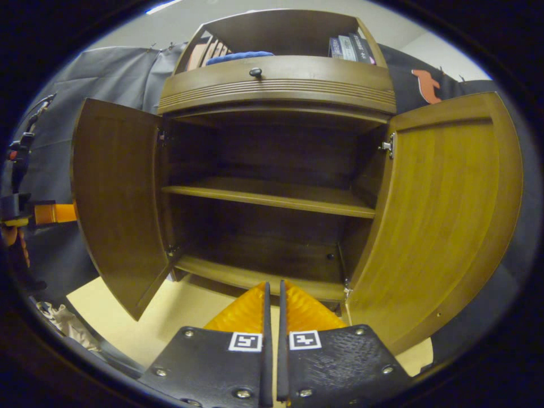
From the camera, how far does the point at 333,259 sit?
62.4cm

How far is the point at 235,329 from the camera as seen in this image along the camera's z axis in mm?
72

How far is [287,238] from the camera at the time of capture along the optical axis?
0.73 metres

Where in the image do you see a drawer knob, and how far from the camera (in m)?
(255, 72), 0.257 m

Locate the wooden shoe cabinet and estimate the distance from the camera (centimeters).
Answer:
[277,84], 26.9 centimeters

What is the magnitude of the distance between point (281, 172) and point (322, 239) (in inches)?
13.89

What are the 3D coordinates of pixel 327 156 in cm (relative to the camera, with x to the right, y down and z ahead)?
(17.6, -17.4, 53.9)

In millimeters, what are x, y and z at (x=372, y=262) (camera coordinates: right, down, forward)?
(206, 135, 311)

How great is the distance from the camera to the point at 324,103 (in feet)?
0.88

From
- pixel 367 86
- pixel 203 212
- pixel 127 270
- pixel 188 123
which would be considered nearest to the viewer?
pixel 367 86

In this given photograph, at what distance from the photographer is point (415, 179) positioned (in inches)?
7.79

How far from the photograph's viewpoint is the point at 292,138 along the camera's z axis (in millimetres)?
541

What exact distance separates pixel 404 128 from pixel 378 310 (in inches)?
13.79

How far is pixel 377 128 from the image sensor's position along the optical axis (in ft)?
1.06

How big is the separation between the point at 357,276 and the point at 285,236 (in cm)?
39.6

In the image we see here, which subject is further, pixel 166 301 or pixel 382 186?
pixel 166 301

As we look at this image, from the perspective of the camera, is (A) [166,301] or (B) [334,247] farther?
(B) [334,247]

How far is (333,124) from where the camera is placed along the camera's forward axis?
1.280 feet

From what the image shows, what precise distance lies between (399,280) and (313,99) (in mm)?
362
